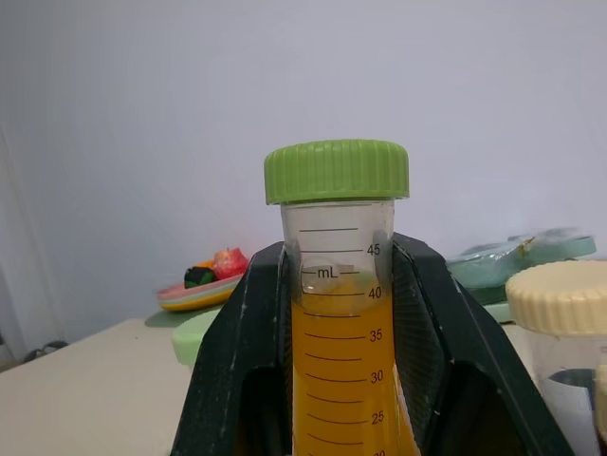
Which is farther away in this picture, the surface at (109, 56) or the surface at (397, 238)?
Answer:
The surface at (109, 56).
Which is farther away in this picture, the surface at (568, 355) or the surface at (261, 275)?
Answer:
The surface at (568, 355).
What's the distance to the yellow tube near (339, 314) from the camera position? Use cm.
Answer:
8.2cm.
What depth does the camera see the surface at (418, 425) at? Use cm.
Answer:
7.2cm.
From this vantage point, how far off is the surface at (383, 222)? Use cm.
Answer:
8.2cm.
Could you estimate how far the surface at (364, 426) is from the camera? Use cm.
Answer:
8.6cm.
